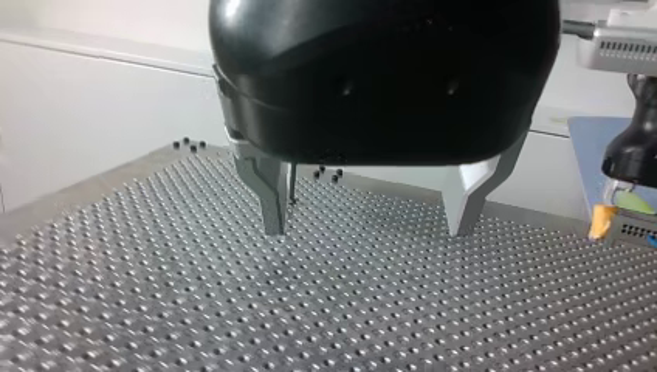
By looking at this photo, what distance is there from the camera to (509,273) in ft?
1.693

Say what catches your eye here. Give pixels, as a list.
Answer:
- thin post (292, 182)

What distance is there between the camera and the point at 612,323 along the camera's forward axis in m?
0.457

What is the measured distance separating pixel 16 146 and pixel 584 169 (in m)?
1.615

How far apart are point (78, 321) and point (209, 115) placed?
986 millimetres

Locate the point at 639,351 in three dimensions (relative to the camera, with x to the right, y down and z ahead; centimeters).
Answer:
(26.9, 13.2, 41.5)

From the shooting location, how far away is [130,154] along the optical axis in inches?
55.27

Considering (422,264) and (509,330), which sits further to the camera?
(422,264)

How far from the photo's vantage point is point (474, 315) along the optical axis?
1.438ft

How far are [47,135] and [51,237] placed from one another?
1184mm

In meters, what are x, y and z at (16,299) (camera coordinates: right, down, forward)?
(-0.255, 0.080, 0.378)

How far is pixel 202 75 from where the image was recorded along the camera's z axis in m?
1.251

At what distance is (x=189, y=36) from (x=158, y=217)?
1105 millimetres

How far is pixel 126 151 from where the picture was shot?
140.3 cm

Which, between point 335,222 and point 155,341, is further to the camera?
point 335,222

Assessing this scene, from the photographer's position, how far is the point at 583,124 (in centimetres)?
104.4

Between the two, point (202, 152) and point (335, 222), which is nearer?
point (335, 222)

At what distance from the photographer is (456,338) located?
404 mm
